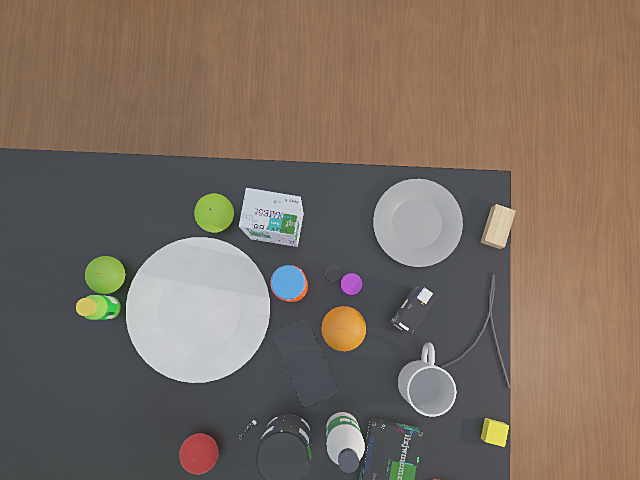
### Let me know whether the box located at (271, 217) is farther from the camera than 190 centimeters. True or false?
False

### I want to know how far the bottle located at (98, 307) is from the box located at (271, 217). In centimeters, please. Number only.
34.1

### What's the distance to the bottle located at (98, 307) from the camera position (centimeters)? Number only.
96.9

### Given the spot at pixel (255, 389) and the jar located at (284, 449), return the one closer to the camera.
jar located at (284, 449)

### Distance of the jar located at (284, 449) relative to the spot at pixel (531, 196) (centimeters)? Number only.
124.1

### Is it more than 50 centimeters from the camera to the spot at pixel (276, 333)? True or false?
True

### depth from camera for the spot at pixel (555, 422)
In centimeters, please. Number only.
168.7

